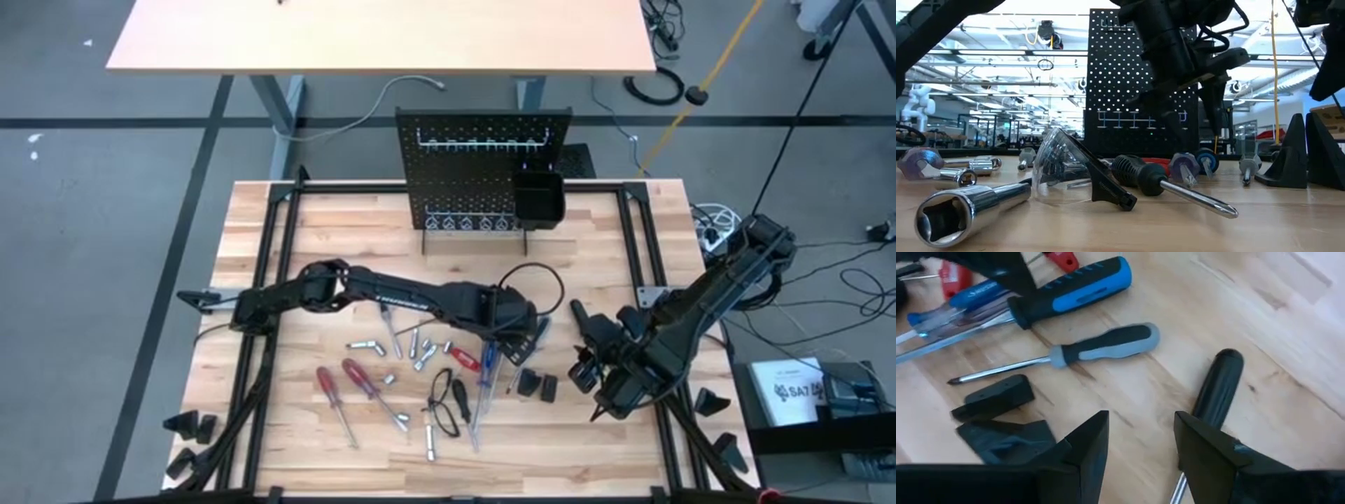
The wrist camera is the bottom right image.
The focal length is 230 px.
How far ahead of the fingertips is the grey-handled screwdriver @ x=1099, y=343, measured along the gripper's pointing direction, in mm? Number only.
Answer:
108
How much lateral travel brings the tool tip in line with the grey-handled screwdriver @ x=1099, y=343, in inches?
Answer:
1.2 left
